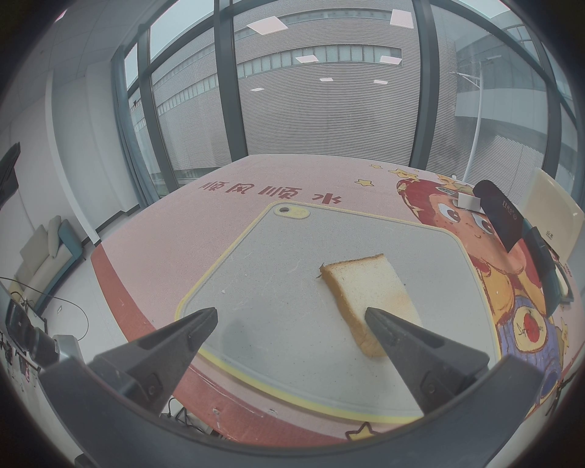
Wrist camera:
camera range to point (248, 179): 0.336 m
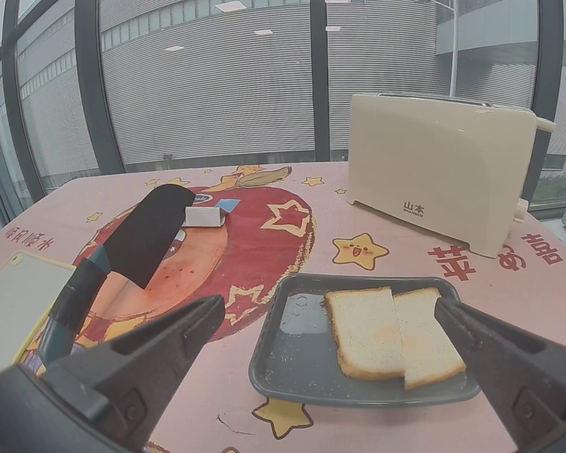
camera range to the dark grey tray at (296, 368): 0.153 m
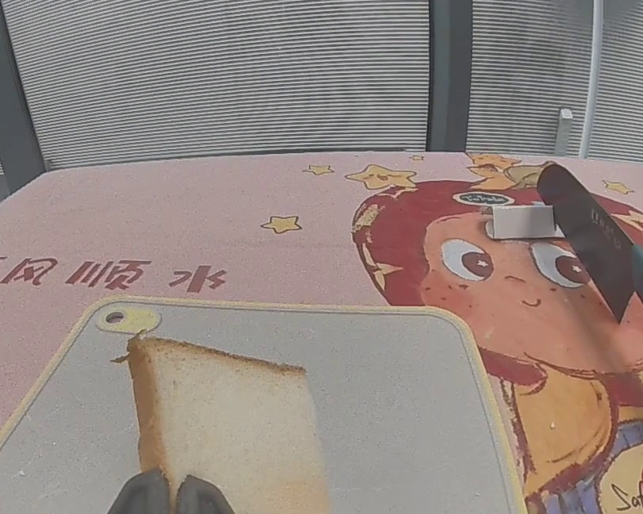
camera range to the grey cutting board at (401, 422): 0.208 m
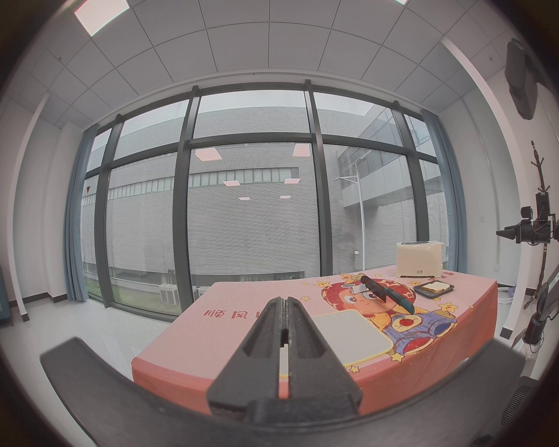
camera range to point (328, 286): 0.639 m
